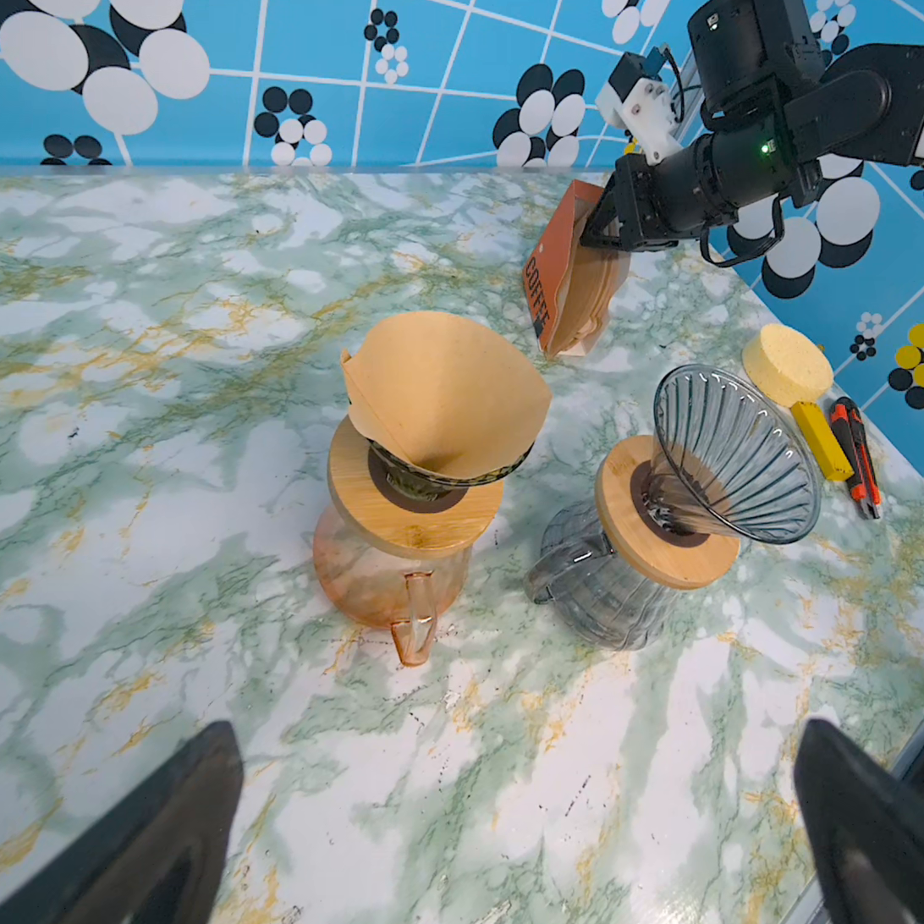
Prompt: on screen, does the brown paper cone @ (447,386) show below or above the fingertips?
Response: above

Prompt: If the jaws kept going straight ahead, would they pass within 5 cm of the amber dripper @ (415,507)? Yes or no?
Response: no

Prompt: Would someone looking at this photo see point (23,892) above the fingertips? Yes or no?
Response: no

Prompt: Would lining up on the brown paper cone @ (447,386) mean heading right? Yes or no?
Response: no

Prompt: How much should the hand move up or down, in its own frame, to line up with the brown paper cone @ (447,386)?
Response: 3.7 cm down

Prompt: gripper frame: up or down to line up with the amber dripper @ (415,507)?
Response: down

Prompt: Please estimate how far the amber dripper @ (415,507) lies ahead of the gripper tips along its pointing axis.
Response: around 19.4 cm

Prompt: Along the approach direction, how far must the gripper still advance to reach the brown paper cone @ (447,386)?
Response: around 23.0 cm

